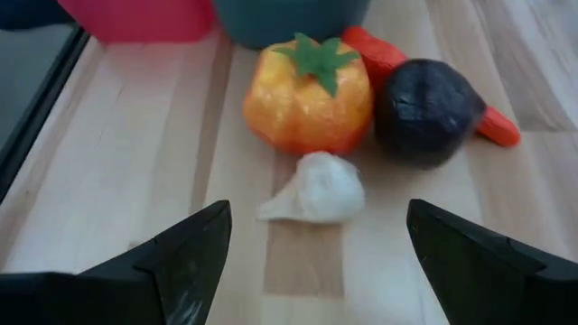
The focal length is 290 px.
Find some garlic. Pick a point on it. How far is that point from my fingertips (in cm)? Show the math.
Where the fingertips would meet: pixel (320, 214), depth ≈ 10.9 cm
Garlic: pixel (315, 189), depth ≈ 15.7 cm
Forward = object depth − fingertip depth = 15.7 − 10.9 = 4.8 cm
Right of the fingertips ≈ 0.2 cm
Down from the fingertips ≈ -0.5 cm
Straight-line distance = √(forward² + right² + down²) = √(4.8² + 0.2² + (-0.5)²) = 4.8 cm
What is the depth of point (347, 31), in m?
0.224
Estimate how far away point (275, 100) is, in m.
0.161
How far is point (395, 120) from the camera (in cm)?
16.0
